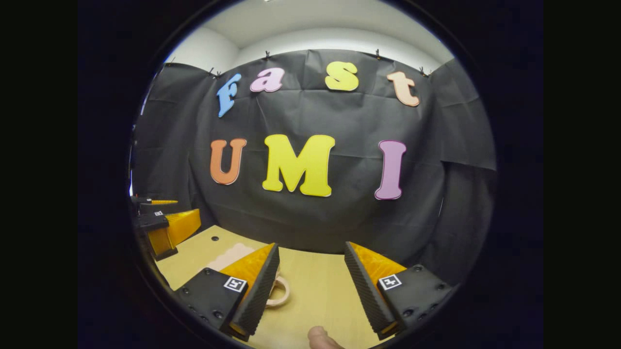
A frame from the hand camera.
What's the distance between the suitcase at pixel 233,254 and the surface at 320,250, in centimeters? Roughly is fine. Around 46cm.
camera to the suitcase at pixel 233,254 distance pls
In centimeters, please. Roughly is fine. Around 59cm.
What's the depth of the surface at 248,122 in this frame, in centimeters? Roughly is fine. Around 74cm.
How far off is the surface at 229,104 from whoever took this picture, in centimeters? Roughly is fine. Around 75cm.
